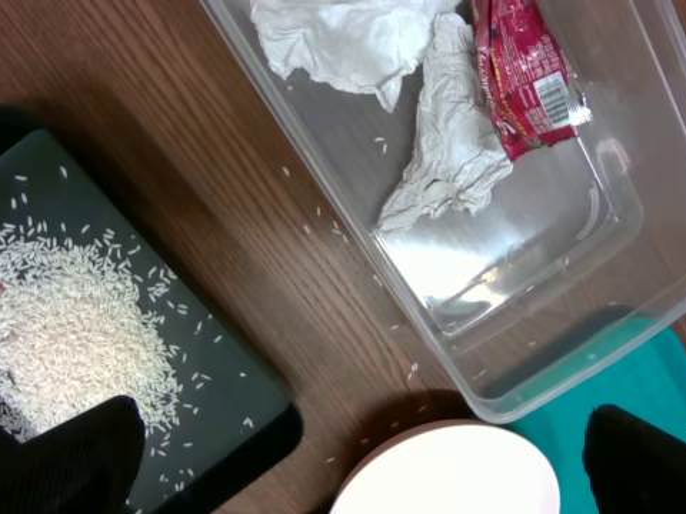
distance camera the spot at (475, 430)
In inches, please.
About 13.3 in
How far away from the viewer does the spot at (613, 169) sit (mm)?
About 325 mm
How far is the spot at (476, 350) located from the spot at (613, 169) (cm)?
About 16.6 cm
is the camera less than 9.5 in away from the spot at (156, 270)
No
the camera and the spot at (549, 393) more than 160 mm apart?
Yes
